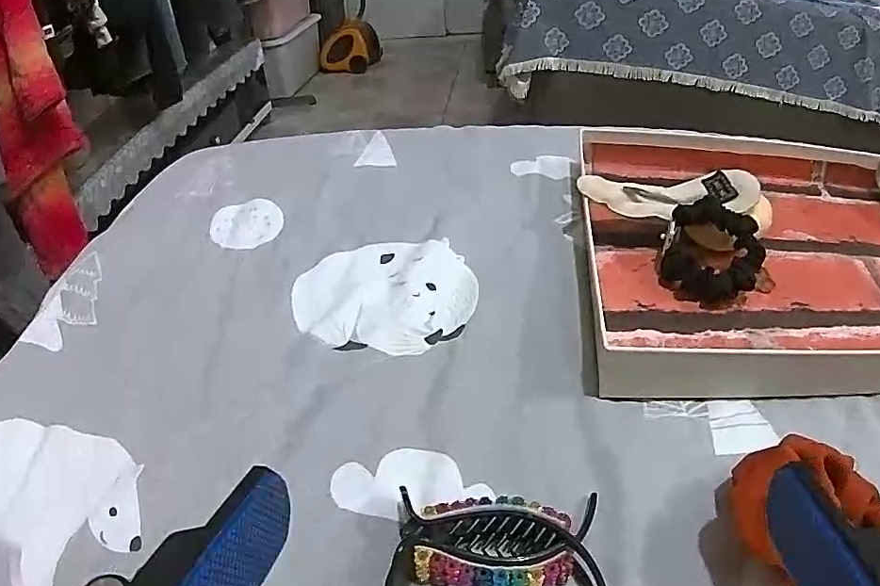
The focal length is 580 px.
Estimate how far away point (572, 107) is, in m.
1.61
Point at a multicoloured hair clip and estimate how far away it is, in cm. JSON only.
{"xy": [511, 547], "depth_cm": 20.0}
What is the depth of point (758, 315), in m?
0.32
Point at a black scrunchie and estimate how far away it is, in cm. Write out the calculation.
Pixel: (677, 267)
Edge pixels: (667, 232), (759, 273)
Size in pixels = sqrt((759 - 667)**2 + (273 - 232)**2) = 101 px
Real size ~ 5.9 cm
Depth = focal length * real size / size in pixels = 580 * 5.9 / 101 = 33.9 cm
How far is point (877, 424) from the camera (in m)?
0.26
